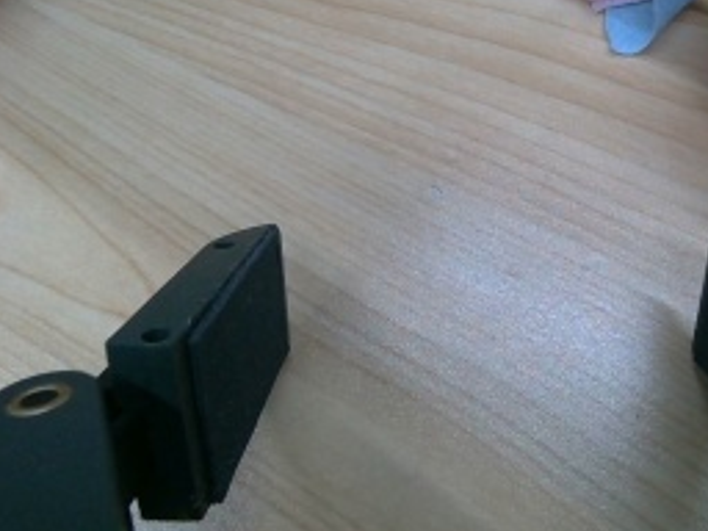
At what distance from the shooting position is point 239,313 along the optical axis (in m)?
0.07

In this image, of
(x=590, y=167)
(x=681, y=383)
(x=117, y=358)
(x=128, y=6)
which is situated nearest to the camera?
(x=117, y=358)

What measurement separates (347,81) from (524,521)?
0.09 metres

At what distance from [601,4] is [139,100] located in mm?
106

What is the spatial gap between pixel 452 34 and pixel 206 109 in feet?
0.19

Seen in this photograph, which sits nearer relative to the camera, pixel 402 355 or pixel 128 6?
pixel 402 355

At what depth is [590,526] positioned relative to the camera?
87 mm

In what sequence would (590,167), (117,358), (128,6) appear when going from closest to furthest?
(117,358), (590,167), (128,6)

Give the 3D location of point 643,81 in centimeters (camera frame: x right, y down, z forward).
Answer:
(6.3, -4.0, 12.3)

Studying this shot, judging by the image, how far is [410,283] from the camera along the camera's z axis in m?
0.11

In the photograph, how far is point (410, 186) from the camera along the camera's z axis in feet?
0.39

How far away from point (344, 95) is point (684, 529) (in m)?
0.10

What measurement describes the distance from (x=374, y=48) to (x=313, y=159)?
0.03 m

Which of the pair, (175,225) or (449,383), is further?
(175,225)

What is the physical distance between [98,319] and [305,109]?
5.7 centimetres

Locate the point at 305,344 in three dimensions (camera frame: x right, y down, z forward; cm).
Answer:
(-0.8, 1.4, 10.7)

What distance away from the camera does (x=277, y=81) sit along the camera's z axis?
13.5 cm

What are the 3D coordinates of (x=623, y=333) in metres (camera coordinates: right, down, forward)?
(0.047, 0.012, 0.099)

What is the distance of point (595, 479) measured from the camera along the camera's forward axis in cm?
9.0

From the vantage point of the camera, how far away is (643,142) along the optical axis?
0.12m

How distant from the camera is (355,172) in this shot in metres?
0.12

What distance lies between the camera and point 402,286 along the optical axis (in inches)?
4.29
